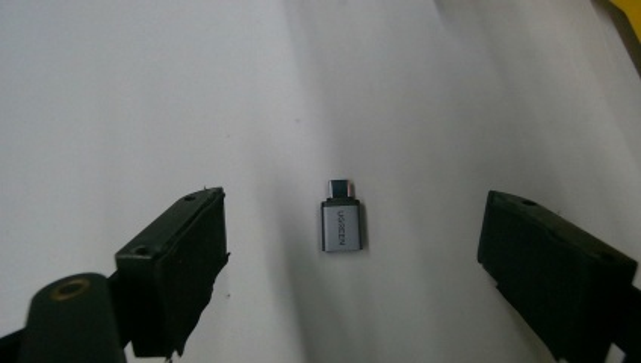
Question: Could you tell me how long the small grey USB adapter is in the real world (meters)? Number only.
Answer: 0.026

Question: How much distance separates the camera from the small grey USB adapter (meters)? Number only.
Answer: 0.122

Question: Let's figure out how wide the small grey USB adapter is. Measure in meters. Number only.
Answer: 0.013

